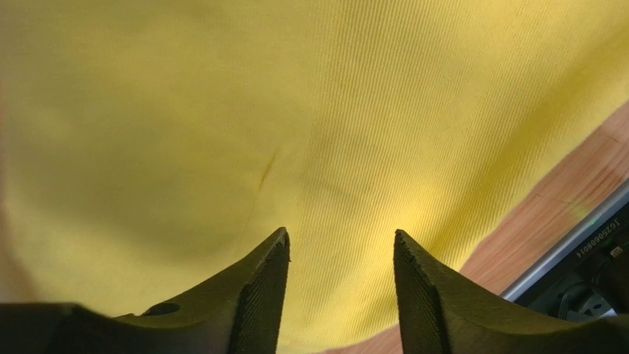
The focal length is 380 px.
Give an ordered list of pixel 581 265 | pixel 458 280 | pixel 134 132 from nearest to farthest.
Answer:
1. pixel 458 280
2. pixel 134 132
3. pixel 581 265

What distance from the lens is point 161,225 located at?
0.696 ft

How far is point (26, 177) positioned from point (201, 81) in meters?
0.100

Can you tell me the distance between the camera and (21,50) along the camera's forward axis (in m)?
0.157

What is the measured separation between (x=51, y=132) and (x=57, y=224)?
5.3cm

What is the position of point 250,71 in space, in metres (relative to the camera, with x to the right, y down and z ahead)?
(-0.027, -0.045, 0.165)

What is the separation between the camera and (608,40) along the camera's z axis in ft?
0.533

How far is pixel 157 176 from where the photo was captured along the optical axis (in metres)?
0.194

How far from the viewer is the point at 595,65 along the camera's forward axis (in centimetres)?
16.9

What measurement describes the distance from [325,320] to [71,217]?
0.172 m

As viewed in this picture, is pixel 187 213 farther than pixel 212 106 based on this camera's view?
Yes

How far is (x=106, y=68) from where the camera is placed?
0.531 feet

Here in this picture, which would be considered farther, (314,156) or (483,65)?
(314,156)

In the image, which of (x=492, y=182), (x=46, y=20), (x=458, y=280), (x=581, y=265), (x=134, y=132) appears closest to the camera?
(x=458, y=280)

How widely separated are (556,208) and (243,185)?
18.6 cm

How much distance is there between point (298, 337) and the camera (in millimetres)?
283

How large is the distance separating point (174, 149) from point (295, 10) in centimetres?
8.5

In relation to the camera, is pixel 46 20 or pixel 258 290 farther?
pixel 46 20

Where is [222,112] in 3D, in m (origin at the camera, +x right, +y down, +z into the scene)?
(-0.041, -0.029, 0.175)

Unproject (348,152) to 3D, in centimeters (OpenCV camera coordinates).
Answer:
(1.7, -1.2, 19.1)

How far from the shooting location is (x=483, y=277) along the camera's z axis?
0.834 ft

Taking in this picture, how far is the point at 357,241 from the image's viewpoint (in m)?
0.227

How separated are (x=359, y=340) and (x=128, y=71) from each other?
0.241 m
